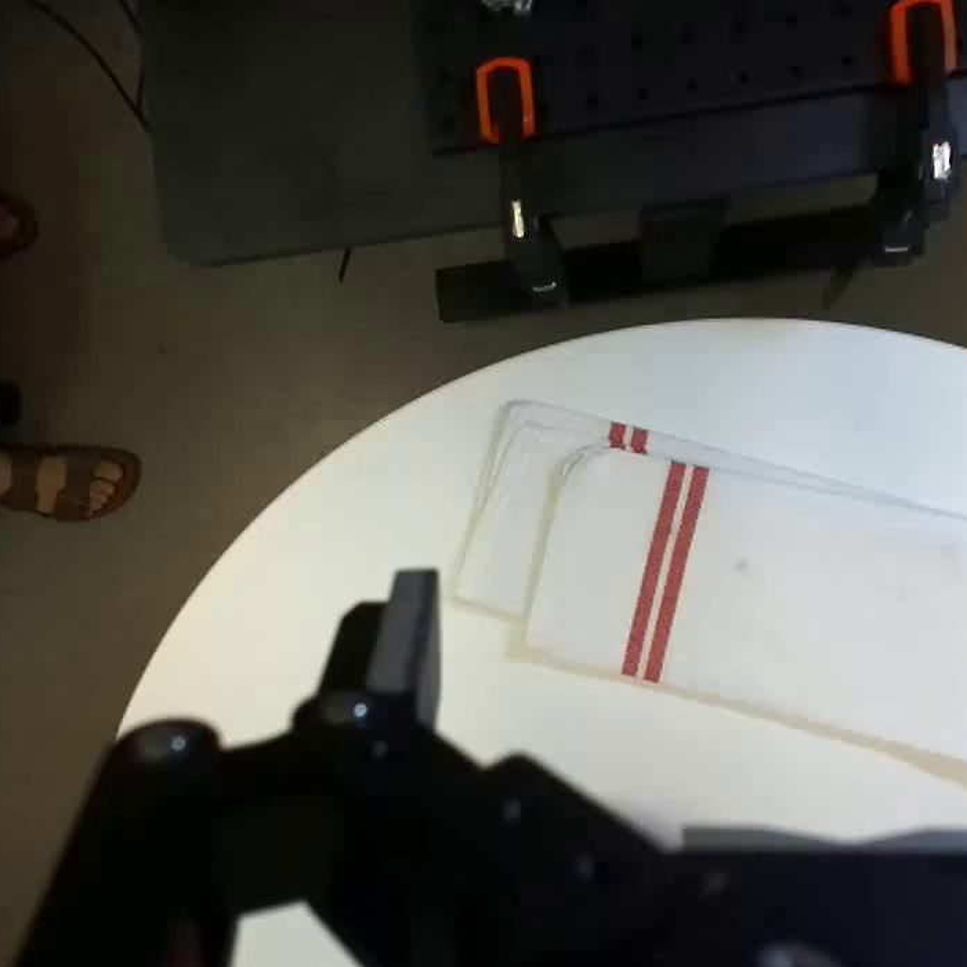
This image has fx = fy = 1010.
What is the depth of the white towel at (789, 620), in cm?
64.2
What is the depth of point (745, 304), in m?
1.51
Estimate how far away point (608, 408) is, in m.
0.67
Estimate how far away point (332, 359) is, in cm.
167.1
